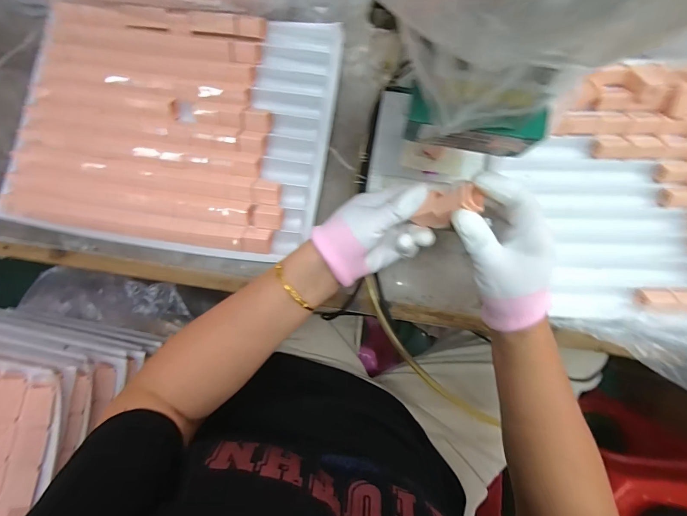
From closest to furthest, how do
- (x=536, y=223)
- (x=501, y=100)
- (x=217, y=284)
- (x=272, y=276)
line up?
(x=501, y=100) < (x=536, y=223) < (x=272, y=276) < (x=217, y=284)

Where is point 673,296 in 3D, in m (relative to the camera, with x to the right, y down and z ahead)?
(0.360, 0.043, 0.395)

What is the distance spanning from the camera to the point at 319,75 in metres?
0.44

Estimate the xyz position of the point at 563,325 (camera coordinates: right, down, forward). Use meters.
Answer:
(0.243, 0.075, 0.395)

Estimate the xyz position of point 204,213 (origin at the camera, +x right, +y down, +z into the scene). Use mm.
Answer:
(-171, -54, 414)

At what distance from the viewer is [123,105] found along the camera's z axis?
0.42 meters

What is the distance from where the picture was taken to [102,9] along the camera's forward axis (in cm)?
44.1

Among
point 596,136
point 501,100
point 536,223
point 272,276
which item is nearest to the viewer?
point 501,100

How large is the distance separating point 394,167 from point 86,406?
442mm

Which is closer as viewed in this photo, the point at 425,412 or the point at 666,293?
the point at 666,293

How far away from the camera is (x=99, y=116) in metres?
0.41

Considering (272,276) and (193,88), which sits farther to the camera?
(193,88)

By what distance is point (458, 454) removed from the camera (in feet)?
1.51

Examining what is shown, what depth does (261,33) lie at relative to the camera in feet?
1.44

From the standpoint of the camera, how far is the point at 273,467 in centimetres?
24.7

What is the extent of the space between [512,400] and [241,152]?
1.292 ft

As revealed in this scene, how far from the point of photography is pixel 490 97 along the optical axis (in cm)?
21.0

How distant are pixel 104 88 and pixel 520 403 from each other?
0.59 meters

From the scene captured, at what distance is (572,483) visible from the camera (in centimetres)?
30.2

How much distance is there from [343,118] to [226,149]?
15.2 centimetres

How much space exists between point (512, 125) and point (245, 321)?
0.861 ft

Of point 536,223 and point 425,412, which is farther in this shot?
point 425,412

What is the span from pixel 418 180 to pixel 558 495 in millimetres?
319
